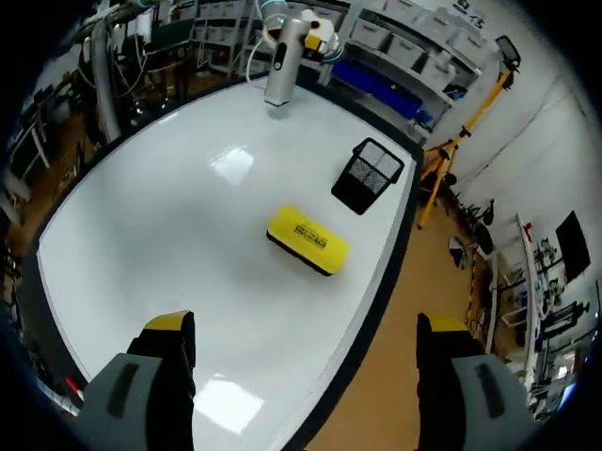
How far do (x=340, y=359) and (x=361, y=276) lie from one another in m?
0.13

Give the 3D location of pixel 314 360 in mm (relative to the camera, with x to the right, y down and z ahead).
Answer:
(11, 164, 211)

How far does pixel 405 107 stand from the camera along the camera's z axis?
1.31 metres

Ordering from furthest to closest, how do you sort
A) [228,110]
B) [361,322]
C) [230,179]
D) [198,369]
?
[228,110], [230,179], [361,322], [198,369]

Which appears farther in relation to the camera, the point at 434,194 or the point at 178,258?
the point at 434,194

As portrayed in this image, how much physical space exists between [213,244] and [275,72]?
319 mm

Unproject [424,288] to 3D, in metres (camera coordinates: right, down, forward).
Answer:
(0.909, 0.451, 1.278)

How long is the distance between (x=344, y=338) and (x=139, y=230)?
0.33 m

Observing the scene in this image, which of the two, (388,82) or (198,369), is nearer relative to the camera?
(198,369)

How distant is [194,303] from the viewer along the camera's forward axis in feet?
0.67

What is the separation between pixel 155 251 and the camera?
0.708 feet

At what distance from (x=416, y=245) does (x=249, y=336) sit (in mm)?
1586

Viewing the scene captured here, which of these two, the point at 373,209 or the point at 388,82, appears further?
the point at 388,82

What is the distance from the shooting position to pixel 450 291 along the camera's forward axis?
133.9 centimetres

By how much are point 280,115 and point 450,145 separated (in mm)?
1550

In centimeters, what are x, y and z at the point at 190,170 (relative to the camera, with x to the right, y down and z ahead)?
(-19.9, -10.3, 28.9)

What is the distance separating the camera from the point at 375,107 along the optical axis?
1.79 metres

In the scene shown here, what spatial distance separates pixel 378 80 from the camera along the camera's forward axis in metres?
1.28

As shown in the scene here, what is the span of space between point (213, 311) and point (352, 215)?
0.863ft

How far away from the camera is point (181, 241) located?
234mm

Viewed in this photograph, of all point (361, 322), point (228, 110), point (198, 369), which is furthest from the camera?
point (228, 110)

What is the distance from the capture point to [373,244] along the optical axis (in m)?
0.32

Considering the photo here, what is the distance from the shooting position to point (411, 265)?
52.87 inches
